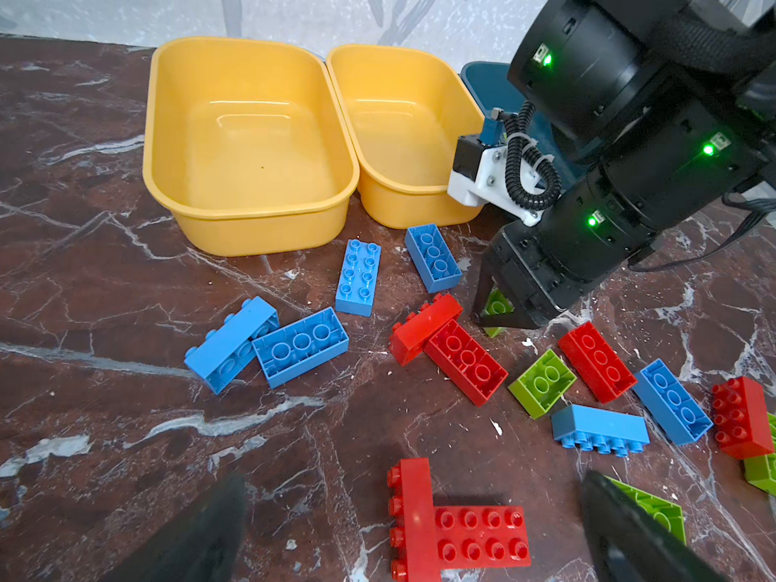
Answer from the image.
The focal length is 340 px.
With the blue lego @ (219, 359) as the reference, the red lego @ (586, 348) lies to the right in the picture.
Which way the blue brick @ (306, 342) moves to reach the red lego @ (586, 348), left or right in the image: right.
